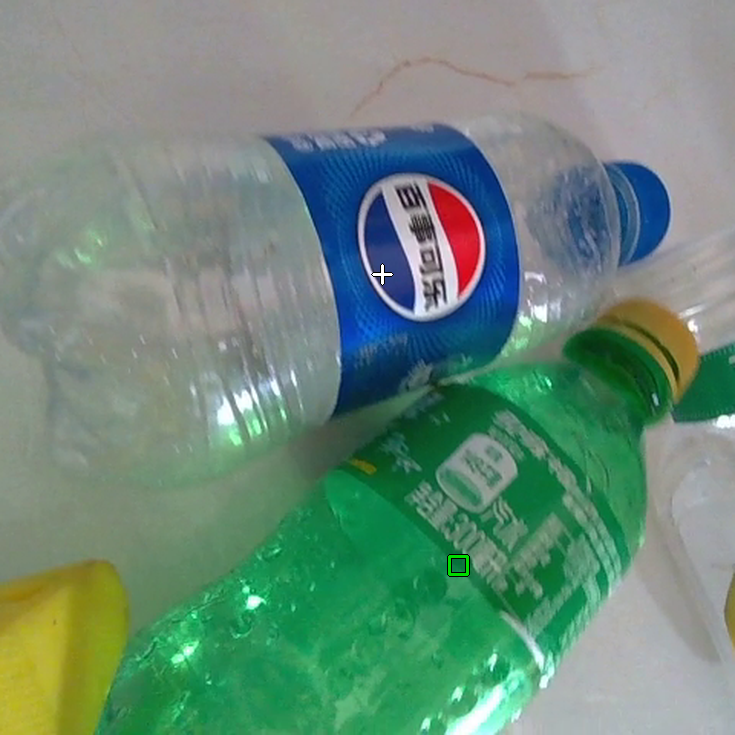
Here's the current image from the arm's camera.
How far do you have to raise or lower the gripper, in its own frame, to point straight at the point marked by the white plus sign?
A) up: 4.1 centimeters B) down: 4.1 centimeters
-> A
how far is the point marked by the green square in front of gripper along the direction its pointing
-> 0.6 centimeters.
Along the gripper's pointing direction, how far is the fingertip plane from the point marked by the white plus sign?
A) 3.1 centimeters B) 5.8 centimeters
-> A
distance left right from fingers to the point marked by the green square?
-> Right: 0.6 centimeters.
